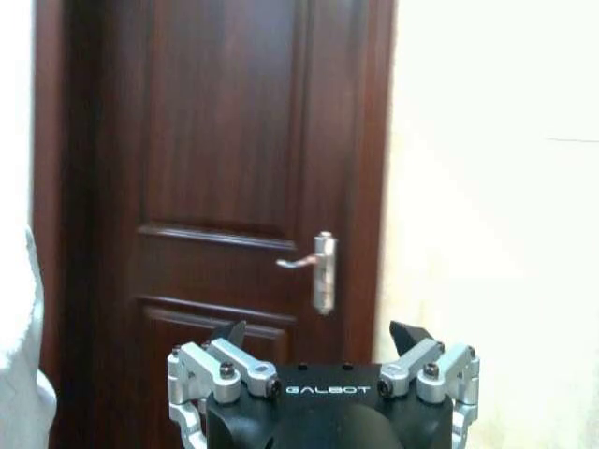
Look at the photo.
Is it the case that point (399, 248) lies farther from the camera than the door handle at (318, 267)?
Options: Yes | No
No

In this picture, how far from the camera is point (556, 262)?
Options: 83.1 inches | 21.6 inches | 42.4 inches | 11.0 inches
21.6 inches

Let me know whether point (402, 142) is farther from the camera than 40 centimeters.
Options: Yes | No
Yes

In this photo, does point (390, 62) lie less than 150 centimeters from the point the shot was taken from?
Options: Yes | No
Yes

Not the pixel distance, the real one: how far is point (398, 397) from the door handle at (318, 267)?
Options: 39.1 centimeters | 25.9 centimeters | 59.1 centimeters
59.1 centimeters

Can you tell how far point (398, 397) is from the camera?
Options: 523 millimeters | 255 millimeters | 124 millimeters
124 millimeters

